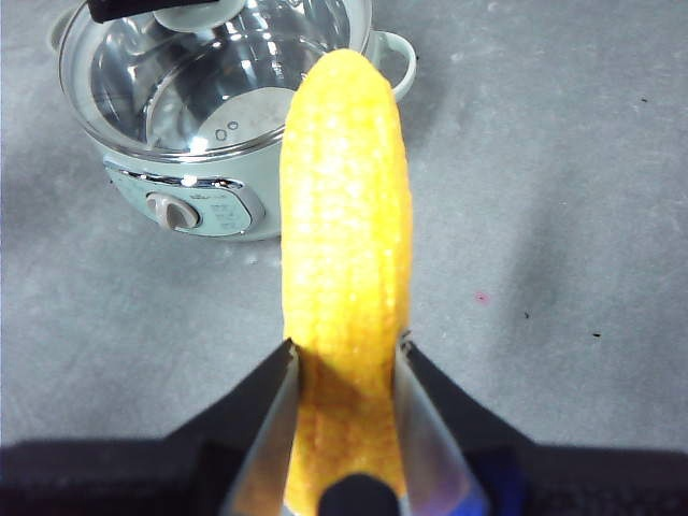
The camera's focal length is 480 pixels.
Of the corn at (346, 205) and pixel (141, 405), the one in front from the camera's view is the corn at (346, 205).
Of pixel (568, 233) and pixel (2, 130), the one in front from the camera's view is pixel (568, 233).
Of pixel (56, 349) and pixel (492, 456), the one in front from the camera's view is pixel (492, 456).
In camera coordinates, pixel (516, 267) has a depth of 40 cm.
